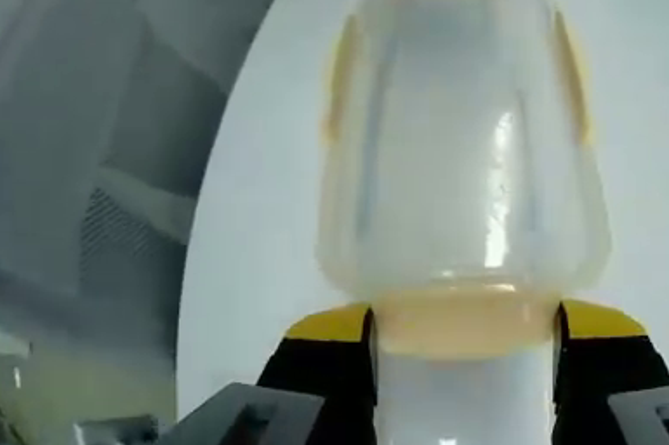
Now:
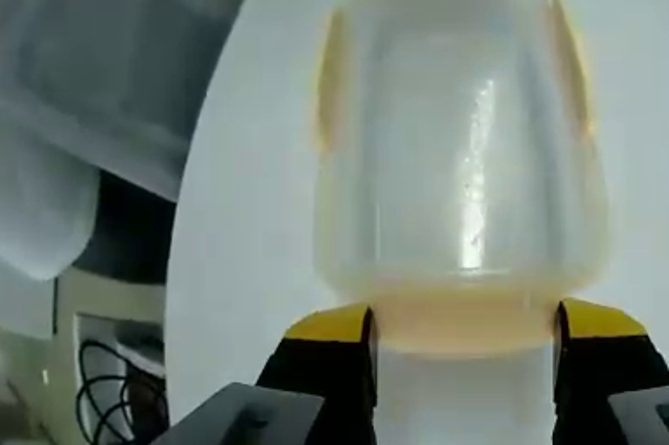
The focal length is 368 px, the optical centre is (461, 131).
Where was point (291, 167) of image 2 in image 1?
hidden
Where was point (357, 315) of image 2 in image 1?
on the gripper
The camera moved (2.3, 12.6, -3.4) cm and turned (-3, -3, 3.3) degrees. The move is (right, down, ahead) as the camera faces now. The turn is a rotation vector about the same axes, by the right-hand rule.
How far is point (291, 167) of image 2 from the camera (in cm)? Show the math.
Same point in image 1: hidden, so can't triangulate
Depth by eye ~ 21.4 cm
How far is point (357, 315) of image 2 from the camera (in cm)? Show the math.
Same point in image 1: it moves with the camera, so can't triangulate
Depth by eye ~ 9.3 cm
